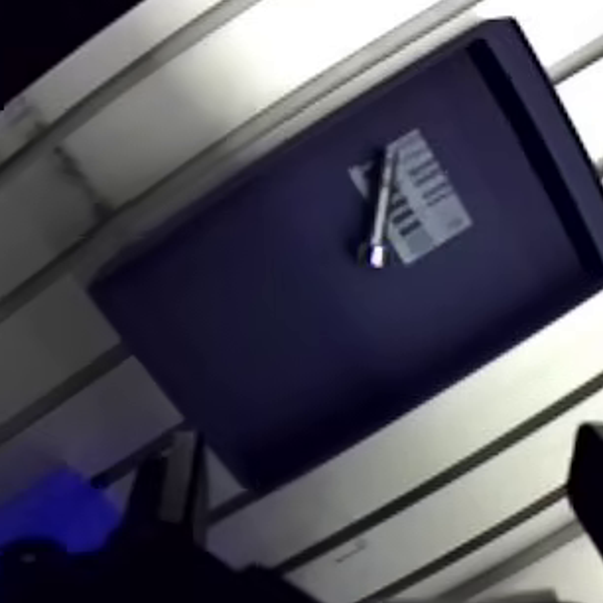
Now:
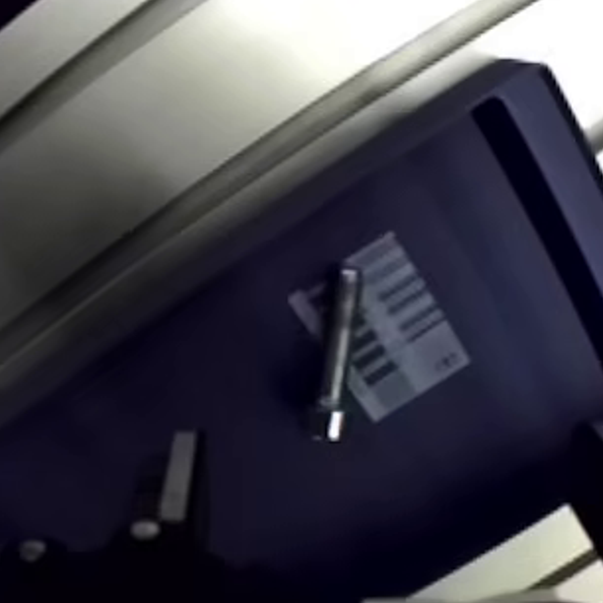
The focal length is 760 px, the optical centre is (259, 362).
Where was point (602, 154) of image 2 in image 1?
[558, 86]
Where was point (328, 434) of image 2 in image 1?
[371, 262]
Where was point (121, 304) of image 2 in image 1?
[233, 174]
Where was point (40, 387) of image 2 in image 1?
[179, 221]
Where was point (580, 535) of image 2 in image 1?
[561, 378]
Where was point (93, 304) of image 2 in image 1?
[213, 175]
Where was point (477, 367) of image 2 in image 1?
[477, 229]
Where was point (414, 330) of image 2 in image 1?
[432, 198]
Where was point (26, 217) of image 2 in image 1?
[171, 112]
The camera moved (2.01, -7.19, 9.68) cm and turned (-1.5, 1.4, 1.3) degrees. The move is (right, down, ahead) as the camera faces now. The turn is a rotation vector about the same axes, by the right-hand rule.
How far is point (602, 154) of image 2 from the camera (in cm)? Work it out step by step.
Same point in image 1: (558, 86)
Lens distortion: too large to triangulate
Estimated depth ≈ 20.9 cm
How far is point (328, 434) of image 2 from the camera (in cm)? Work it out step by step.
Same point in image 1: (371, 262)
Lens distortion: small
Corrected for the turn = (371, 262) rotated by (1.5, -1.4, -1.3) degrees = (350, 240)
Parallax in y = 240 − 434 = -194 px
Pixels from centre = 240 − 362 = -122 px
Depth = (focal length × move down − pixels from centre × move ahead) ÷ parallax = (760 × (-7.19) − (-122) × 9.68) ÷ (-194) = (-5464.4 − (-1180.96)) ÷ (-194) = -4283.44 ÷ (-194) = 22.1 cm
